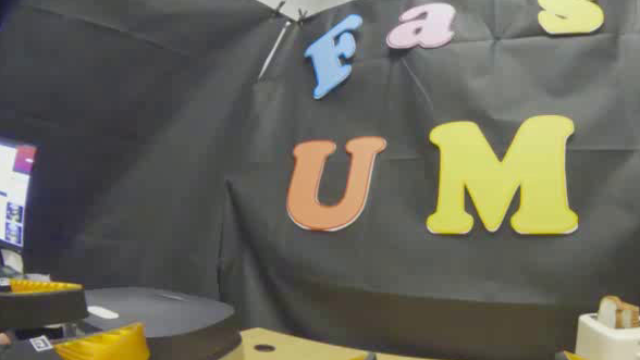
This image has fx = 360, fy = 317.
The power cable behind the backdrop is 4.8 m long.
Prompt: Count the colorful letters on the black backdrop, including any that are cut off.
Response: Five letters

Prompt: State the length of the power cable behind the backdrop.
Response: 4.8 m

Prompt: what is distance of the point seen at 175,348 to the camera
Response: About 30.4 centimeters.

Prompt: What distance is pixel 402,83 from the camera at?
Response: About 102.9 centimeters.

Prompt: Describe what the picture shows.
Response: Colorful cutout letters hang on a black cloth backdrop above a work area with a toaster on the right and part of a lit screen on the left.

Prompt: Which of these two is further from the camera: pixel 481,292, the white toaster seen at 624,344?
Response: Pixel 481,292.

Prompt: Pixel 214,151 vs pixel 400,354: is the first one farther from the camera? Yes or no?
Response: Yes.

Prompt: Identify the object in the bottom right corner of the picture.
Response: It is a white toaster with bread sticking out of the top.

